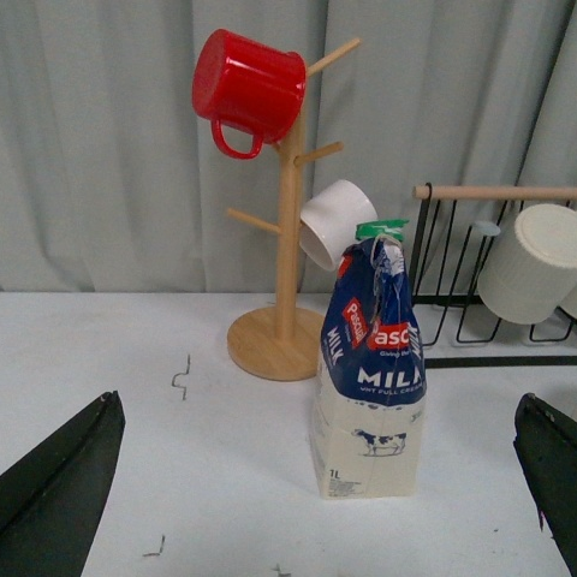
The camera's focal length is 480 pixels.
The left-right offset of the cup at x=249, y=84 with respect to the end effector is 2.2 cm to the left.
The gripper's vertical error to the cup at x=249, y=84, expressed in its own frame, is 2.7 cm up.
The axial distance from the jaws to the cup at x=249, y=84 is 31.3 cm.
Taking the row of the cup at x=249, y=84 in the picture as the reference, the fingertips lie below it.
